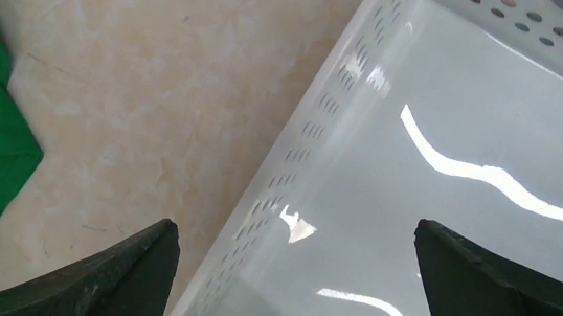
Along the direction of approach, how far does the white basket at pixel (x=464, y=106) lie ahead of the tips? Roughly is fine. -> around 106 mm
Sideways, where's the white basket compared to the fingertips? Roughly is fine. -> right 96 mm
To grab the green shirt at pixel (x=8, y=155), do I steer left or right? -> left
Would the hand remain short of the green shirt following a 70 mm forward move along its axis? -> yes
